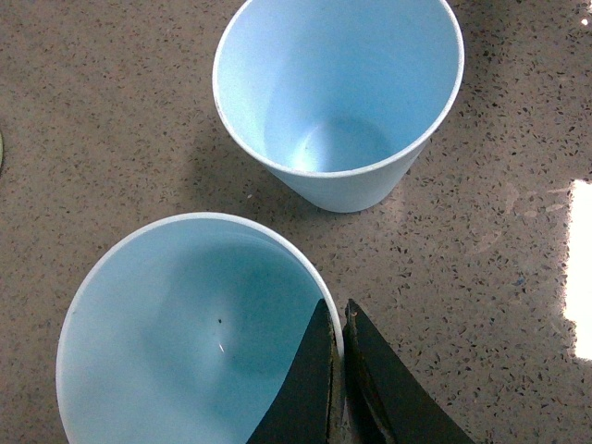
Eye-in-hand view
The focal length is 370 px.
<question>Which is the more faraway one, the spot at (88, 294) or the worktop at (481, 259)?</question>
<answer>It would be the worktop at (481, 259).</answer>
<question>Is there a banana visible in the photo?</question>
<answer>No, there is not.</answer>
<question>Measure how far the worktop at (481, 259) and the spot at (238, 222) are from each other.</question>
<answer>About 13.0 centimetres.</answer>
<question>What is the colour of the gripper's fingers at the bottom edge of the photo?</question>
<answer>Black</answer>
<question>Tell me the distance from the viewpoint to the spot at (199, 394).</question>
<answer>Depth: 14.1 centimetres.</answer>
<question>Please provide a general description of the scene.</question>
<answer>Two pale blue cups stand on a speckled, brownish-grey surface. Dark gripper fingers extend in from the bottom edge and overlap the rim of the nearer cup. Bright light reflects off the surface on the right-hand side.</answer>
